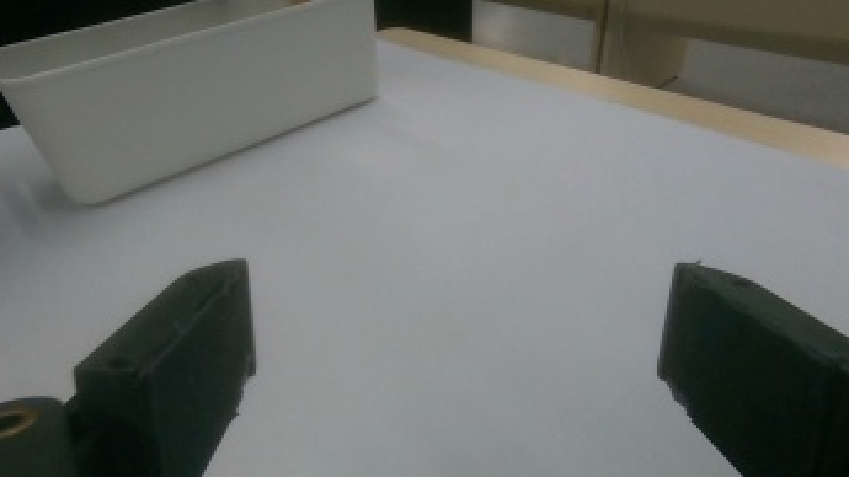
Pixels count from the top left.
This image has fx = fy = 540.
What's the span of the white bin along its longest direction?
Answer:
0.254 metres
Work out how far the white bin is from the camera's viewpoint.
Answer:
0.353 metres
